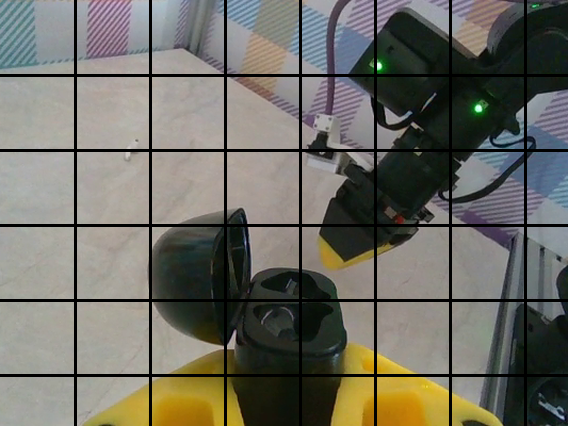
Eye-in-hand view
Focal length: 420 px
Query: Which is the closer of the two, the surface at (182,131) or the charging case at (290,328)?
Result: the charging case at (290,328)
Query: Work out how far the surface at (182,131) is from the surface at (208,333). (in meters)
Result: approx. 0.557 m
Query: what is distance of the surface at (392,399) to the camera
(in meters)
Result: approx. 0.068 m
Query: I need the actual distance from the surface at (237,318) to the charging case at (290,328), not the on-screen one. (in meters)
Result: approx. 0.011 m
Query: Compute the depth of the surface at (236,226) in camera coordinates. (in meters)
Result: approx. 0.098 m
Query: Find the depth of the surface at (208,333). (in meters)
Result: approx. 0.075 m
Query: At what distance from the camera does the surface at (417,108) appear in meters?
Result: approx. 0.342 m
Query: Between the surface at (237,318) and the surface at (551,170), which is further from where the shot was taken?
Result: the surface at (551,170)
